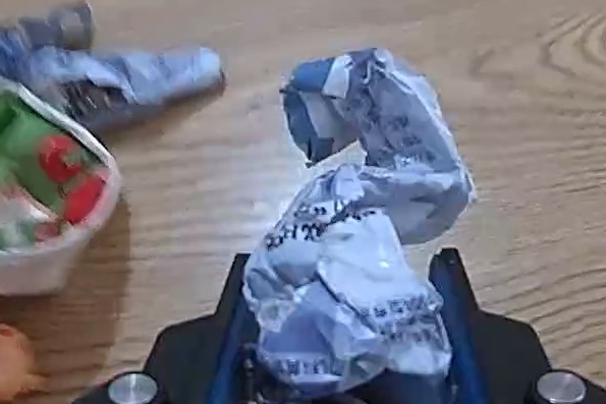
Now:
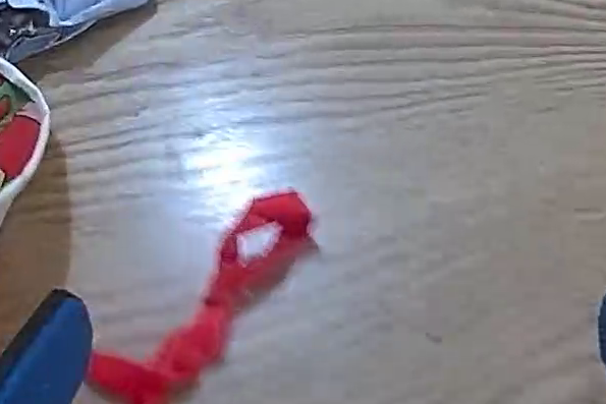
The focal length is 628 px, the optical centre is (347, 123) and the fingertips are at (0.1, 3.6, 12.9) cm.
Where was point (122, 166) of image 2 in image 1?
[180, 228]
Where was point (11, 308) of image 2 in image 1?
[70, 343]
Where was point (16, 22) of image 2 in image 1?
[95, 96]
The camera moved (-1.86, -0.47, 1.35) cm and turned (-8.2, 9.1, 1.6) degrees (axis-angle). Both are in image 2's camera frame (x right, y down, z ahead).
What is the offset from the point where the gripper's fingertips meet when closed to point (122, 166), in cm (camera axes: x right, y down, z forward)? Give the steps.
Match in image 1: (180, 228)
Lens distortion: too large to triangulate
Estimated depth ≈ 18.2 cm
Right of the camera ≈ -6.8 cm
Down from the camera ≈ 1.3 cm
From the fingertips = (right, down, depth) - fingertips = (-6.8, 1.3, 18.2) - (0.1, 3.6, 12.9) = (-6.9, -2.3, 5.3) cm
Would the fingertips close on that exact spot? no
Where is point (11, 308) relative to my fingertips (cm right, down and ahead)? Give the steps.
Match in image 1: (70, 343)
Lens distortion: too large to triangulate
Estimated depth ≈ 15.4 cm
Right of the camera ≈ -9.5 cm
Down from the camera ≈ 5.3 cm
From the fingertips = (right, down, depth) - fingertips = (-9.5, 5.3, 15.4) - (0.1, 3.6, 12.9) = (-9.6, 1.7, 2.5) cm
Would the fingertips close on that exact spot? no
